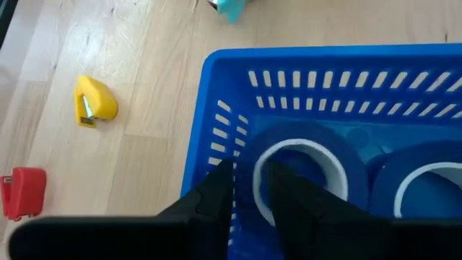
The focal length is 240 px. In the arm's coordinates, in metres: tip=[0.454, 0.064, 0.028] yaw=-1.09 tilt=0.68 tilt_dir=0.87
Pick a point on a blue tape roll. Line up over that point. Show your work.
Blue tape roll: at (416, 190)
Where the gripper would land: (252, 170)
Offset right in the image ≈ 0.077 m
Offset up in the image ≈ -0.008 m
Image right, in the arm's axes = (cos(yaw), sin(yaw)) = (cos(-1.09), sin(-1.09)) = (0.462, -0.887)
Image up, in the arm's axes = (-sin(yaw), cos(yaw)) = (0.887, 0.462)
Move = offset right * image right + offset up * image up = 0.077 * (0.462, -0.887) + (-0.008) * (0.887, 0.462) = (0.028, -0.072) m
Goal = tip + move = (0.454, 0.064) + (0.028, -0.072) = (0.482, -0.008) m
Length of the move = sqrt(0.028^2 + (-0.072)^2) = 0.077 m
Lined up already (within 0.02 m)? 0.077 >= 0.02, so no
